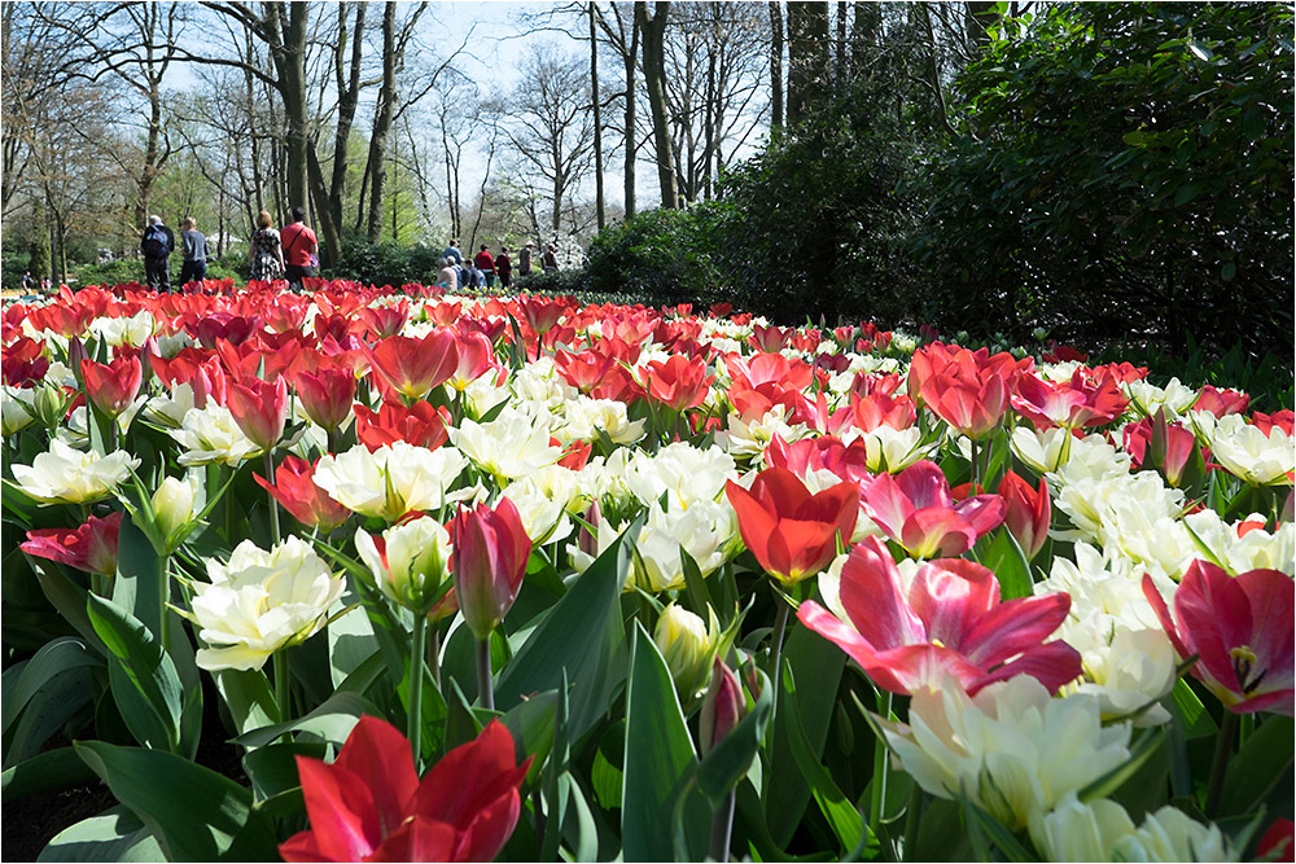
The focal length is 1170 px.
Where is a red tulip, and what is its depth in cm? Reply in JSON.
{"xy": [942, 626], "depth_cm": 52.7}
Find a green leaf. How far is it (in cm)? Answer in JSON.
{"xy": [815, 720], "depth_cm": 55.2}
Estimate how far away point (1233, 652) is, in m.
0.521
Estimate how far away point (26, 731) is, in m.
0.603
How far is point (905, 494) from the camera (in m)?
0.577
